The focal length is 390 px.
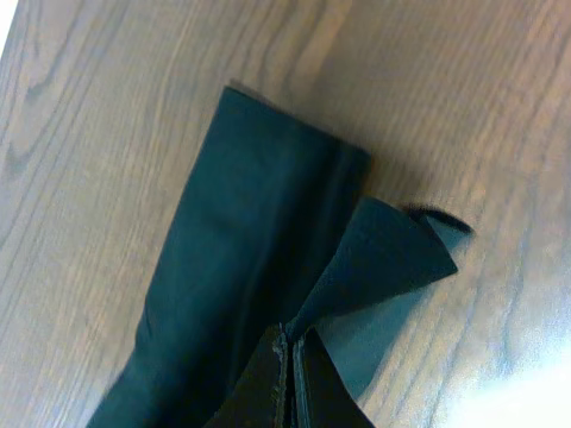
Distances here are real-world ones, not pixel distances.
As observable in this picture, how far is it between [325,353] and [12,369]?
0.453m

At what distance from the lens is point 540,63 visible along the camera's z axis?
0.624 feet

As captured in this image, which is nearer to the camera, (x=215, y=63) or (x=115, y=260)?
(x=215, y=63)

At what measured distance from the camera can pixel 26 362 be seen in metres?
0.388

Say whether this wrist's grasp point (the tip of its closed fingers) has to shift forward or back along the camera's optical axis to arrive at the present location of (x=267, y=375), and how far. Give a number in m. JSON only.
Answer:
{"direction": "back", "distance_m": 0.028}

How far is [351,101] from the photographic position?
0.235 metres

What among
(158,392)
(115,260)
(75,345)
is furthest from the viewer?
(75,345)

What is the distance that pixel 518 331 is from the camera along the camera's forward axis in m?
0.196

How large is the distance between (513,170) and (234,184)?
0.172 m

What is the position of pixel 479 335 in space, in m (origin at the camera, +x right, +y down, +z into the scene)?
(0.104, 0.065, 0.204)

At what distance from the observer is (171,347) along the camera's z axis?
296mm

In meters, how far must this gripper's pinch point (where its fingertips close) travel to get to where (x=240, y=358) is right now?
0.191

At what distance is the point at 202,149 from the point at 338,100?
0.352ft

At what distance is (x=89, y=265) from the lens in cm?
34.4

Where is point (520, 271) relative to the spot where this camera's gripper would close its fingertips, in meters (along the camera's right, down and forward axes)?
(0.120, -0.005, 0.101)

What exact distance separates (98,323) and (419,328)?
0.271 m

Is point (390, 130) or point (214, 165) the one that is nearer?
point (390, 130)

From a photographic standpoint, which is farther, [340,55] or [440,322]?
[340,55]

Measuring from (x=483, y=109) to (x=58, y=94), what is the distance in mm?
360

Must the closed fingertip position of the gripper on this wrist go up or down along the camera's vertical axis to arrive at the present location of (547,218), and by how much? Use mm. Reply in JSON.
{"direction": "up", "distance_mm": 32}

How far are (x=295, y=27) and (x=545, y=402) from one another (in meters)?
0.257

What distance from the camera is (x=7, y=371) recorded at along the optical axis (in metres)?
0.403

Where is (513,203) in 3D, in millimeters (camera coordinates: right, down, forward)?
(118, -5, 197)

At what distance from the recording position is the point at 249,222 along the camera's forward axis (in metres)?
0.269

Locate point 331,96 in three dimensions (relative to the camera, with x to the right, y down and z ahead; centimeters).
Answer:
(2.9, -7.3, 24.1)

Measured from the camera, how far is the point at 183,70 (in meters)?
0.294

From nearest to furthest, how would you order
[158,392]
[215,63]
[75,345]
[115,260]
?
[215,63] → [158,392] → [115,260] → [75,345]
